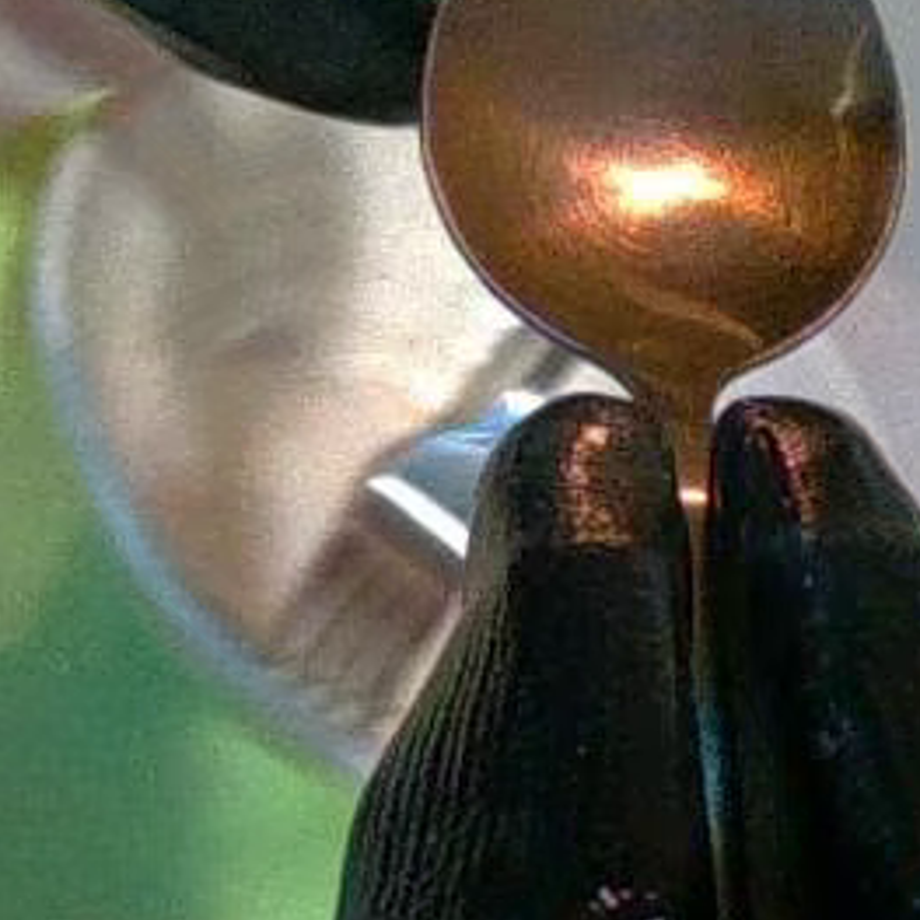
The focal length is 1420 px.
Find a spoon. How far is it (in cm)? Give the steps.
Position in the image: (666, 96)
Edges: (545, 330), (901, 152)
Size in pixels = √((901 − 545)² + (330 − 152)²) = 398 px
True size ≈ 3.6 cm
Distance from the camera = focal length × true size ÷ size in pixels = 1420 × 3.6 ÷ 398 = 12.8 cm
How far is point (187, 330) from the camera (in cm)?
23.2
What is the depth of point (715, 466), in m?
0.100
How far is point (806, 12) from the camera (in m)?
0.125
